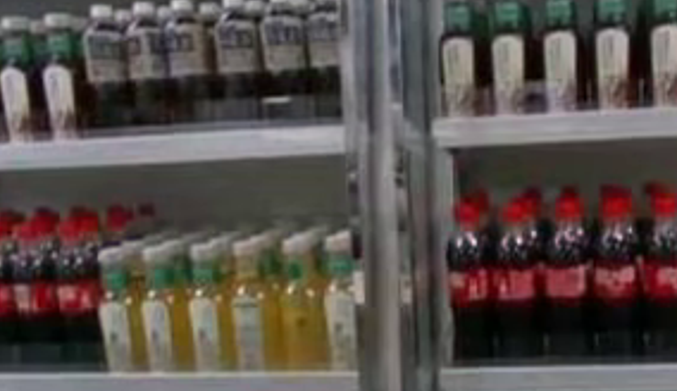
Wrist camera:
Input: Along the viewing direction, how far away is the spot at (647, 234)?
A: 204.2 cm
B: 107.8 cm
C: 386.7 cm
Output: B
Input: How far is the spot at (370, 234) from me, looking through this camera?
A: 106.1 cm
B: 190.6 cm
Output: A
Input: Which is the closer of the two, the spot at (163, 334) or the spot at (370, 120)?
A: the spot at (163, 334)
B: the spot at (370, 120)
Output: B
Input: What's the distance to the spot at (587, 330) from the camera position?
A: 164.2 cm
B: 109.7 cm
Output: B
